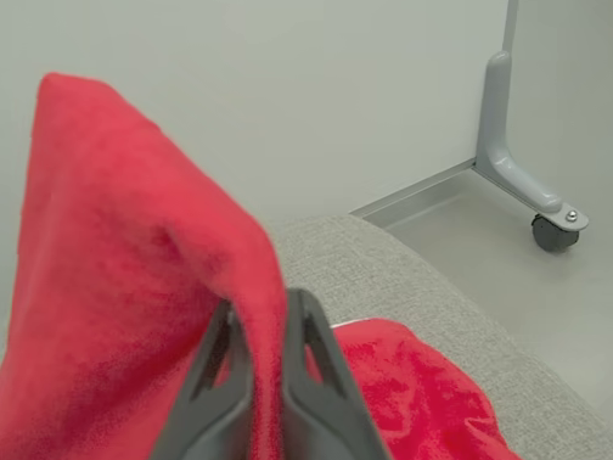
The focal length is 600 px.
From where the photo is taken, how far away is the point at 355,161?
87.1 centimetres

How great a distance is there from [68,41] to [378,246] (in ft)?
1.233

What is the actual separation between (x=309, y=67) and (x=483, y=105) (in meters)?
0.337

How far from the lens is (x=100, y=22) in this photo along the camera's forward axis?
58.3cm

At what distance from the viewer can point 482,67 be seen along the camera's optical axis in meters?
0.911

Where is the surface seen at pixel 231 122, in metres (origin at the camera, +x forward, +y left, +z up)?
(0.725, 0.090, 0.129)

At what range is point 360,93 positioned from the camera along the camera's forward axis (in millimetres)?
811

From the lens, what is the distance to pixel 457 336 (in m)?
0.339

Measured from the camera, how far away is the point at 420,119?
89.9cm

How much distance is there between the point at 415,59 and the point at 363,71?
8.6 centimetres

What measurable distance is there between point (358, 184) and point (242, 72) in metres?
0.274

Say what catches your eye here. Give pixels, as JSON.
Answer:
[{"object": "caster wheel", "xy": [552, 233]}]

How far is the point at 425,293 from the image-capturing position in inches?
14.74

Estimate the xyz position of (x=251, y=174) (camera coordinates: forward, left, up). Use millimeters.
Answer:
(778, 72, 71)

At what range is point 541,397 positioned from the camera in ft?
1.002
